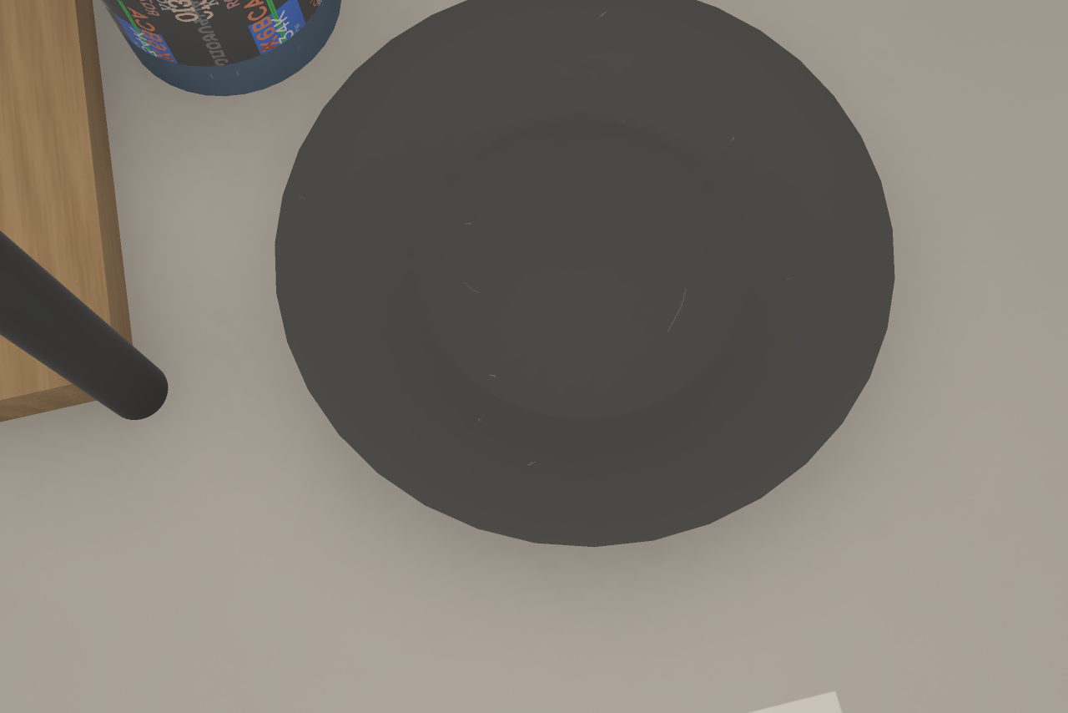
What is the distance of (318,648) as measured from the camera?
0.836 ft

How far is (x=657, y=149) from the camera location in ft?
0.961

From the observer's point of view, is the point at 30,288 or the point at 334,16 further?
the point at 334,16

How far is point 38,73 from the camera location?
0.291 m

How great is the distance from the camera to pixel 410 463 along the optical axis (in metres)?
0.251

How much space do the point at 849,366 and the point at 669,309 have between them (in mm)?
49

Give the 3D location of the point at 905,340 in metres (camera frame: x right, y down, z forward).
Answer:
(0.099, -0.004, 0.278)

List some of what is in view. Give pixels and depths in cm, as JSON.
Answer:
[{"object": "plate", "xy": [584, 265], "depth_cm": 28.2}]

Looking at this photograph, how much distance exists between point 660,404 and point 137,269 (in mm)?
148

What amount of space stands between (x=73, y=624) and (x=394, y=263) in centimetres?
12.1

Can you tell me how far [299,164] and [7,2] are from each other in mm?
105

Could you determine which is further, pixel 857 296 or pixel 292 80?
pixel 292 80

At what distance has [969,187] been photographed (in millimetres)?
292

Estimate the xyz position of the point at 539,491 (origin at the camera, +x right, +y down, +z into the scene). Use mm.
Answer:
(1, 33, 252)

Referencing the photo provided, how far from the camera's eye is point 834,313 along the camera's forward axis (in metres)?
0.265

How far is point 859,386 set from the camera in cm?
25.4

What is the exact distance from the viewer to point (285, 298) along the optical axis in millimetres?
264

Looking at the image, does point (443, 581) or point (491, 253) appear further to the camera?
point (491, 253)
